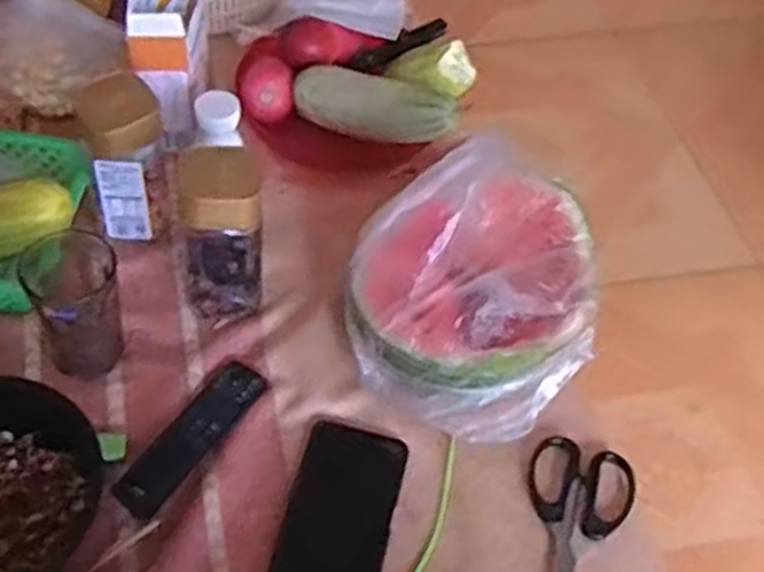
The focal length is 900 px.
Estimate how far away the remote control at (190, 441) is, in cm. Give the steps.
Edge pixels: (252, 368), (126, 511)
Real size parallel to the image plane ≈ 14.7 cm
Size in pixels = √((252 - 126)² + (511 - 368)²) = 191 px
Distance = focal length · real size / size in pixels = 900 · 14.7 / 191 = 69.3 cm
